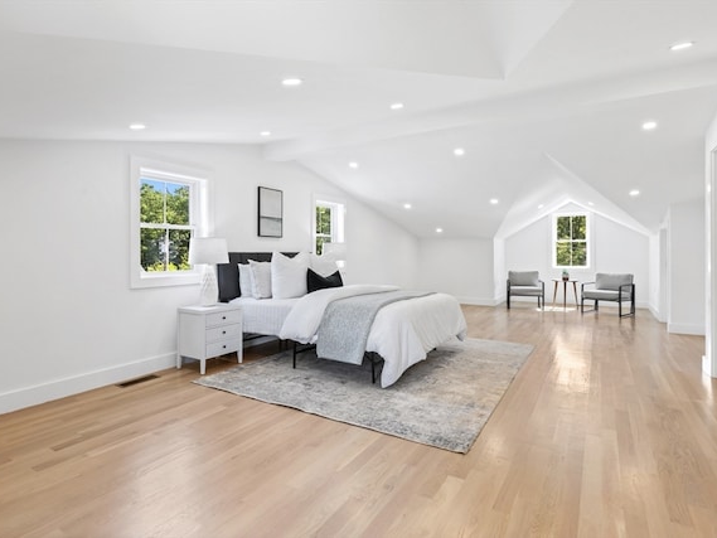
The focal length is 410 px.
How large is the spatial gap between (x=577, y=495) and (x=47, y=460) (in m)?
2.85

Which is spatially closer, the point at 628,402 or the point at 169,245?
the point at 628,402

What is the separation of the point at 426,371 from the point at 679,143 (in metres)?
3.57

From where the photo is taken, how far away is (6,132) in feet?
9.39

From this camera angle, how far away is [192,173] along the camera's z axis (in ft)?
15.0

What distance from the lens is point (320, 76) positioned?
2.57m

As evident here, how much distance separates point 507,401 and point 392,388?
0.93 metres

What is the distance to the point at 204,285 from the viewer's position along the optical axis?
4.32 meters

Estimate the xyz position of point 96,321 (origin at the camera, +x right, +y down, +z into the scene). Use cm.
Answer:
(-232, 47, 368)

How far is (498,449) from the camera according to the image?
7.98 ft

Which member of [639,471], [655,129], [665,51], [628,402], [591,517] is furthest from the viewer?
[655,129]

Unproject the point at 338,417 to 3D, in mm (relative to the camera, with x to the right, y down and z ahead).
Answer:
(-142, 1058, 2920)

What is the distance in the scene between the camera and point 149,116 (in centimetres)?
297

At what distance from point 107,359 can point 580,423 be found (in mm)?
3927

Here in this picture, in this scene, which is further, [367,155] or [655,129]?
[367,155]

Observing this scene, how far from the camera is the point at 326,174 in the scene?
6609 millimetres

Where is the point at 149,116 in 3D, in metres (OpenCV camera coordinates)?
(-1.50, -1.09, 2.97)

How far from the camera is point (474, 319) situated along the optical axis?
7.26m

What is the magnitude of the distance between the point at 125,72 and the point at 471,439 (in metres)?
2.81

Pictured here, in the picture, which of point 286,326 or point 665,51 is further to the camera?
point 286,326

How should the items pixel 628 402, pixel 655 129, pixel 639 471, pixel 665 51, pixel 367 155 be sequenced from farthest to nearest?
pixel 367 155
pixel 655 129
pixel 628 402
pixel 665 51
pixel 639 471

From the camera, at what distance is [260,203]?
214 inches

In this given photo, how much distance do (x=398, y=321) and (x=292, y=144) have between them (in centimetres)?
287
